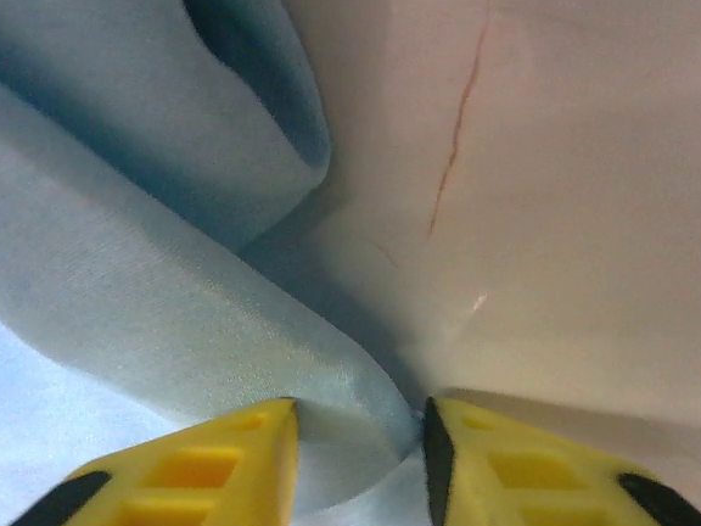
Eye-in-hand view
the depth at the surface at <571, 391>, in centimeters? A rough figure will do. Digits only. 9
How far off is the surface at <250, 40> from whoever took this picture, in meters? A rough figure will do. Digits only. 0.07
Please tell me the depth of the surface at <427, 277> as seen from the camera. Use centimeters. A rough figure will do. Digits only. 9
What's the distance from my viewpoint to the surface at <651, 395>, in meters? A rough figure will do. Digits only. 0.08
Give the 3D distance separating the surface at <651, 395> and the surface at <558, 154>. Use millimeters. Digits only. 45
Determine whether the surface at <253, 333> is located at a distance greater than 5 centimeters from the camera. yes
